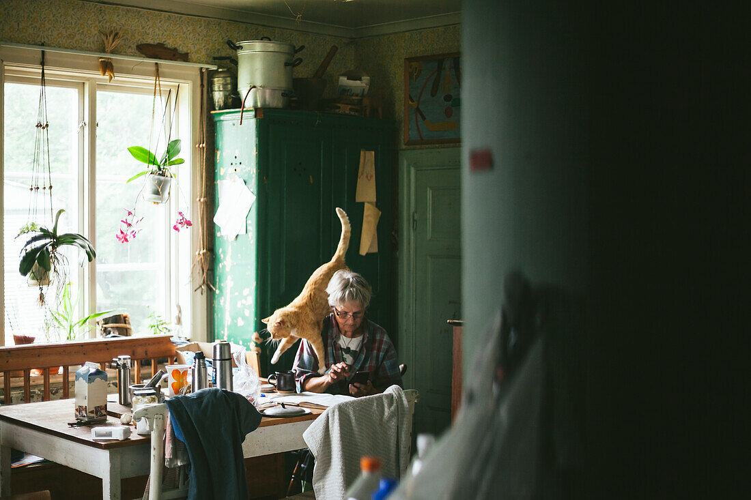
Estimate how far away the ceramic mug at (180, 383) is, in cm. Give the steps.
Opposite edges: (174, 364), (174, 395)
Physical span: about 12.7 cm
Apparent span = 395 - 364 = 31 px
Focal length: about 730 px
Depth = focal length * physical span / apparent span = 730 * 12.7 / 31 = 299.1 cm
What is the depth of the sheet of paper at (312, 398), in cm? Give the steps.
Opposite edges: (259, 396), (350, 400)
Physical span: about 38.3 cm
Apparent span = sqrt((350 - 259)^2 + (400 - 396)^2) = 91 px
Depth = focal length * physical span / apparent span = 730 * 38.3 / 91 = 307.2 cm
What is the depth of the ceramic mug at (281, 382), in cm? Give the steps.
Opposite edges: (268, 381), (295, 381)
Physical span: about 12.2 cm
Apparent span = 295 - 268 = 27 px
Depth = focal length * physical span / apparent span = 730 * 12.2 / 27 = 329.9 cm
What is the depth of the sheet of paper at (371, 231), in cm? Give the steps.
Opposite edges: (370, 202), (365, 255)
Physical span: about 33.5 cm
Apparent span = sqrt((370 - 365)^2 + (255 - 202)^2) = 53 px
Depth = focal length * physical span / apparent span = 730 * 33.5 / 53 = 461.4 cm
